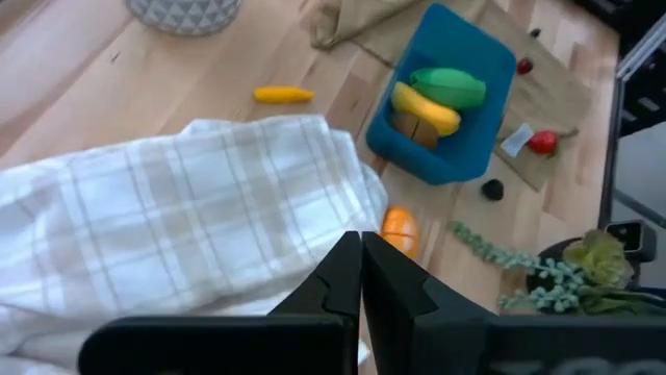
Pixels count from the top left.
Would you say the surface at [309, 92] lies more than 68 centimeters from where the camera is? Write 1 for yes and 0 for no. 0
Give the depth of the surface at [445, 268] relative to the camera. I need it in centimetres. It's roughly 37.5 centimeters from the lens.
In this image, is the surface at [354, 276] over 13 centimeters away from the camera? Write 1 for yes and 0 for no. 0
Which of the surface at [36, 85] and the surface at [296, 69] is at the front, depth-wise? The surface at [36, 85].
